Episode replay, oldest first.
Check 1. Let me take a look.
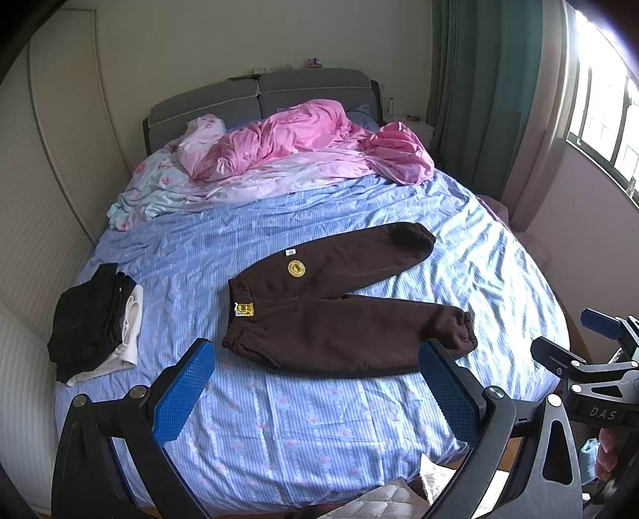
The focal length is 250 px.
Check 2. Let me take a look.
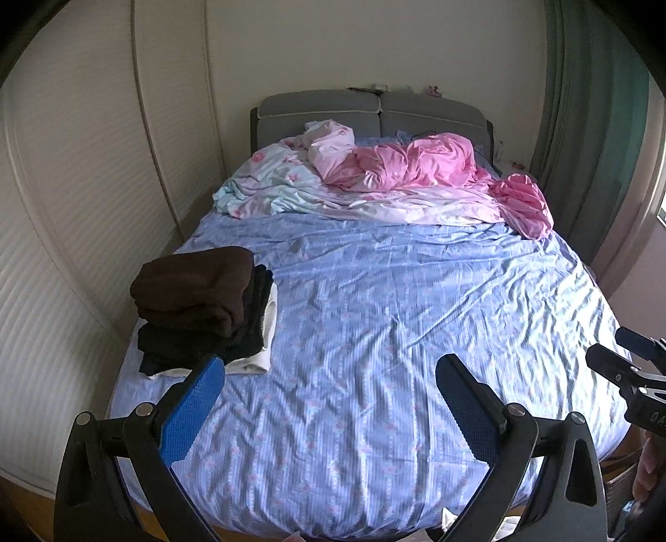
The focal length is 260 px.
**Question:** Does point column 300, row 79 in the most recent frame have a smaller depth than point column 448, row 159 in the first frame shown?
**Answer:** yes

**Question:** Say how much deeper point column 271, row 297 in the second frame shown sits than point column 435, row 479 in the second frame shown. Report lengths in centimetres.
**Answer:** about 26.2 cm

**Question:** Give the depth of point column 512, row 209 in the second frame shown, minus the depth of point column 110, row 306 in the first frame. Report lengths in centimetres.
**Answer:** 38.4 cm

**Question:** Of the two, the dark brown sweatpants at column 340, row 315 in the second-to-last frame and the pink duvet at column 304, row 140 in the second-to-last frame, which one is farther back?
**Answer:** the pink duvet

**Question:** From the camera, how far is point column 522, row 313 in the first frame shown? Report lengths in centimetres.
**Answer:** about 50.2 cm

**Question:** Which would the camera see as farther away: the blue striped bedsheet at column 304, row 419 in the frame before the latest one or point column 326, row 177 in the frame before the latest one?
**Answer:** point column 326, row 177 in the frame before the latest one

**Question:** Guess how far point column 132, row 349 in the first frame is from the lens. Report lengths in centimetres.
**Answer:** about 44.5 cm

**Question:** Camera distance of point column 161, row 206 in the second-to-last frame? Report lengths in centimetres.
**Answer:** about 80.0 cm

